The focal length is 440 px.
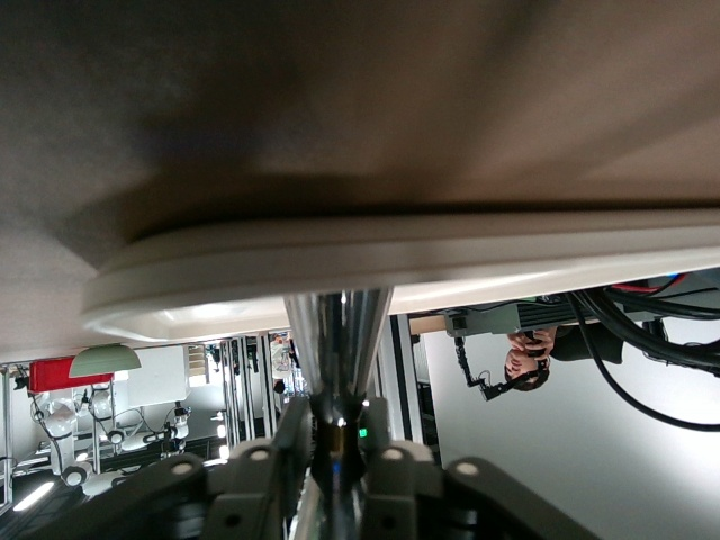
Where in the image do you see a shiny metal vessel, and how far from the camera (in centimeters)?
(336, 339), 12.7 centimeters

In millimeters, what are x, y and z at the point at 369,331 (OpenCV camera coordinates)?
(2, 17, 130)

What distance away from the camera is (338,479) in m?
0.129

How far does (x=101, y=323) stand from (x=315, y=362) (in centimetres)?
6.7

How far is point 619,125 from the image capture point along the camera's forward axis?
2.40 inches

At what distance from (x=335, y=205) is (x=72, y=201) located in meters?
0.040

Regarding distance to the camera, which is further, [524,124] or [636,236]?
[636,236]

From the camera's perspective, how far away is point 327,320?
0.409ft

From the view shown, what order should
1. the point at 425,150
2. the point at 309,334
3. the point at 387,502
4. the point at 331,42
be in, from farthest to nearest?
the point at 309,334
the point at 387,502
the point at 425,150
the point at 331,42

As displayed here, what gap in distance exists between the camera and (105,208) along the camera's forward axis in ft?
0.221

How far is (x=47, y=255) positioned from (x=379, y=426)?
100mm

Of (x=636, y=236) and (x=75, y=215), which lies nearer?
(x=75, y=215)

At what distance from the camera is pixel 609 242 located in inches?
3.52

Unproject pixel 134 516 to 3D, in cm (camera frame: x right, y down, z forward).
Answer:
(-5.0, 5.3, 9.4)

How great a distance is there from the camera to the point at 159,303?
0.065 metres

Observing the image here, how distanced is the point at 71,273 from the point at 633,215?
0.137 m

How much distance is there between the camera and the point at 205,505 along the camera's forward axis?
4.21 inches

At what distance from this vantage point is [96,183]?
58 mm
